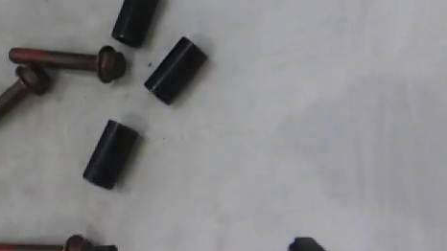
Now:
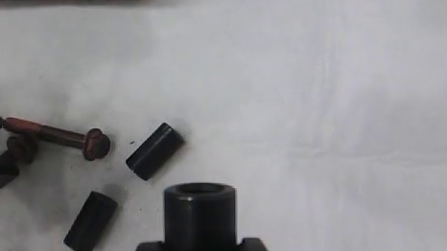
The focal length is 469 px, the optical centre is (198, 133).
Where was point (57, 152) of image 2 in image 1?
[69, 81]
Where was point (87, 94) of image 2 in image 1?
[98, 14]
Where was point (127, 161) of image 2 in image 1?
[145, 84]
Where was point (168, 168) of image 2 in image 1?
[191, 89]
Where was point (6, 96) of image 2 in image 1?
[10, 24]
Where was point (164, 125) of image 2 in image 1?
[184, 39]
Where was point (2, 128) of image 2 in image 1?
[8, 60]
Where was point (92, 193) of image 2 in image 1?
[110, 121]
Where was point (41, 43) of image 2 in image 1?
out of view
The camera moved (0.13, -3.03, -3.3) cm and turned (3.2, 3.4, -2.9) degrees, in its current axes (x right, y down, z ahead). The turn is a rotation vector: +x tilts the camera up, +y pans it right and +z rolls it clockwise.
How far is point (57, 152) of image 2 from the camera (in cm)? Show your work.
In image 1: (69, 81)
Lens distortion: small
With the camera's turn undone = (69, 81) rotated by (-3.2, -3.4, 2.9) degrees = (41, 99)
Parallax in y = 99 - 152 = -53 px
Pixels from centre = 99 - 133 = -34 px
Depth = (focal length * move down - pixels from centre * move ahead) / parallax = (469 * (-3.03) - (-34) * (-3.3)) / (-53) = (-1421.07 - 112.2) / (-53) = -1533.27 / (-53) = 28.9 cm
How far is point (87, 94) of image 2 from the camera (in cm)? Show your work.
In image 1: (98, 14)
Lens distortion: small
With the camera's turn undone = (98, 14) rotated by (-3.2, -3.4, 2.9) degrees = (76, 34)
Parallax in y = 34 - 94 = -60 px
Pixels from centre = 34 - 133 = -99 px
Depth = (focal length * move down - pixels from centre * move ahead) / parallax = (469 * (-3.03) - (-99) * (-3.3)) / (-60) = (-1421.07 - 326.7) / (-60) = -1747.77 / (-60) = 29.1 cm
